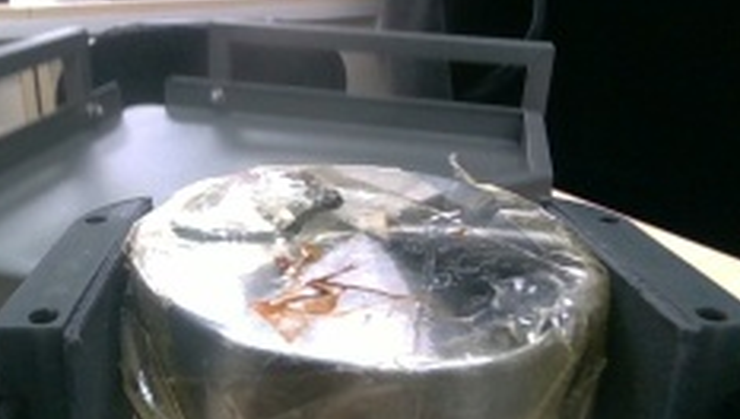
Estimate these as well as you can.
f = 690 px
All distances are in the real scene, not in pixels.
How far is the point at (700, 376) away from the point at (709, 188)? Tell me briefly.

Straight line: 5.0 feet.

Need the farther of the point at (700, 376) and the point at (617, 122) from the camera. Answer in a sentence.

My answer is the point at (617, 122).

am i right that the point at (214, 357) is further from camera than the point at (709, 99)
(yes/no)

No.

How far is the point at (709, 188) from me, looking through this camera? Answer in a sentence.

It's 4.8 feet away.

